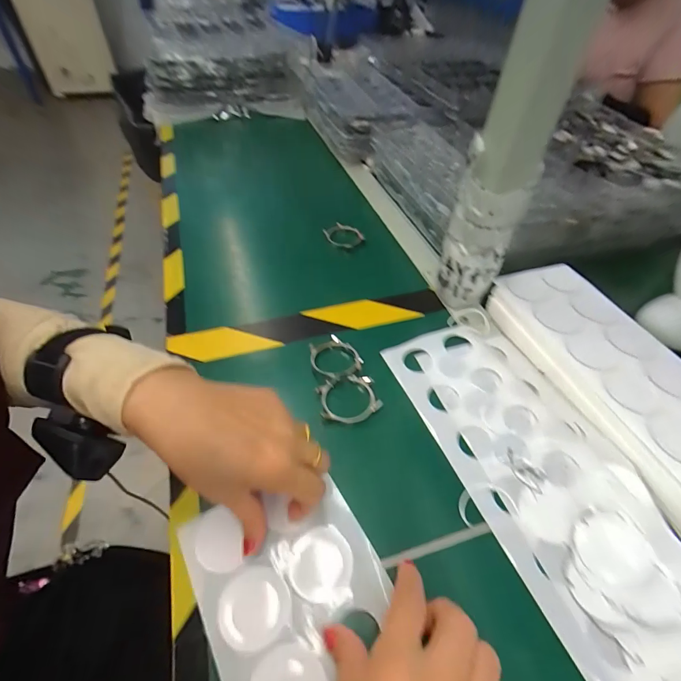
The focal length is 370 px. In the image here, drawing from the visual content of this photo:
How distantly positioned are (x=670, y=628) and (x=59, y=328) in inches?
16.78

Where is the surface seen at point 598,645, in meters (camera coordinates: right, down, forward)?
(0.157, 0.186, 0.226)

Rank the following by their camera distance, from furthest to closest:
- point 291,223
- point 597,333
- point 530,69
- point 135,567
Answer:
point 291,223 → point 135,567 → point 597,333 → point 530,69

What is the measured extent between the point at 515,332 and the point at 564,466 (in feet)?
0.458

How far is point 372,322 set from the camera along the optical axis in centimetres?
40.5

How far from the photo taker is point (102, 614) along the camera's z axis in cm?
39.0

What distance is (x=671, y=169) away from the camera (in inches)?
20.29

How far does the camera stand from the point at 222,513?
0.266 meters

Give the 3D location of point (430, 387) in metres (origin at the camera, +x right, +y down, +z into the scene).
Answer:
(0.085, 0.044, 0.348)

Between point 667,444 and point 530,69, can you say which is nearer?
point 530,69

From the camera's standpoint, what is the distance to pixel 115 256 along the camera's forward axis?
5.753ft

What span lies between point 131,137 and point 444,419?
134.8cm

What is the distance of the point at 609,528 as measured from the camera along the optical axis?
0.849 ft

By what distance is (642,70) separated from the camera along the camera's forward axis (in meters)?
0.986

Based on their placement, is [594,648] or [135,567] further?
[135,567]

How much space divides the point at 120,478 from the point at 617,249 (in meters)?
1.172

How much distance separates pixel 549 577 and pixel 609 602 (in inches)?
1.33

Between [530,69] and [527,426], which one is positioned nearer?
[530,69]

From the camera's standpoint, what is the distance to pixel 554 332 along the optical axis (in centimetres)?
36.0

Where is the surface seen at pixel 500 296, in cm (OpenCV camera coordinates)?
(17.3, -4.8, 40.1)

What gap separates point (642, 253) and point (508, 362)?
0.337 m

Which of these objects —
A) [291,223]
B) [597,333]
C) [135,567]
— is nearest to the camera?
[597,333]

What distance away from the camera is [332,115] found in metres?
0.626
